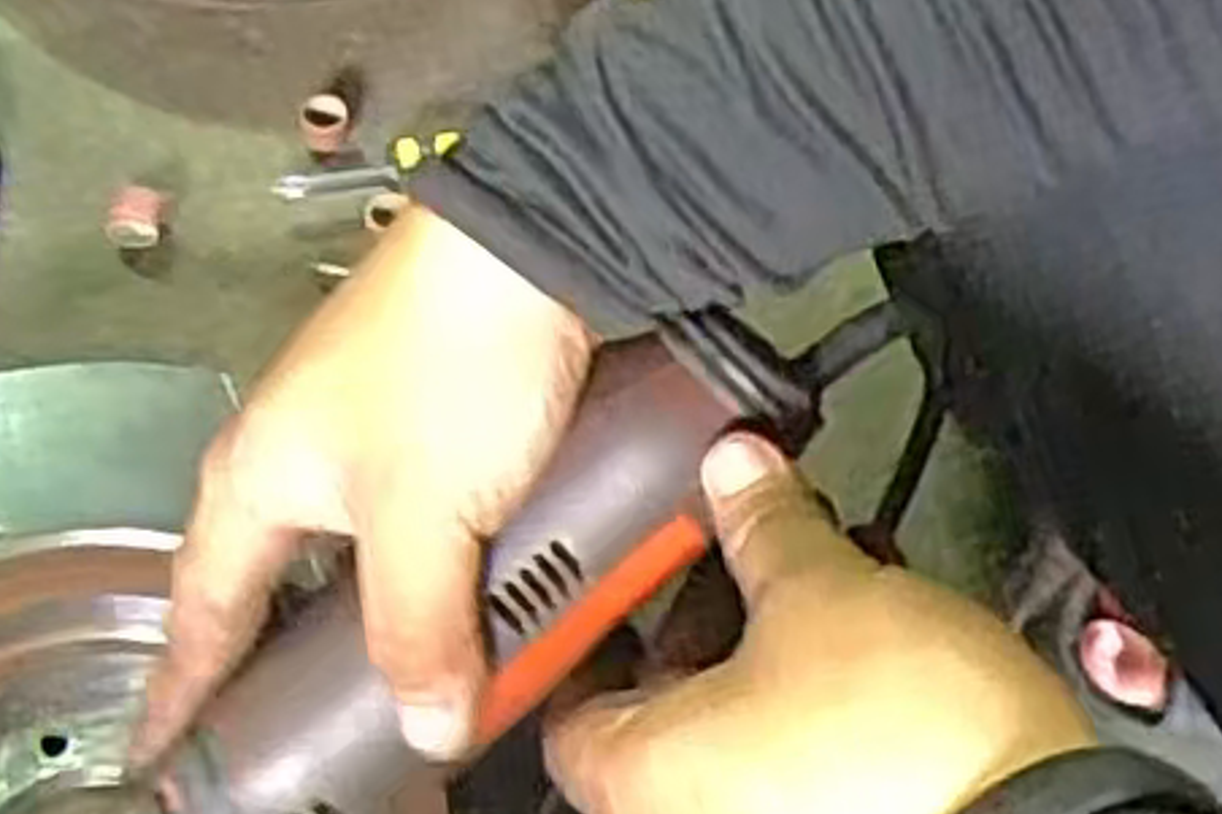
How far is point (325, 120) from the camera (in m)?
0.527
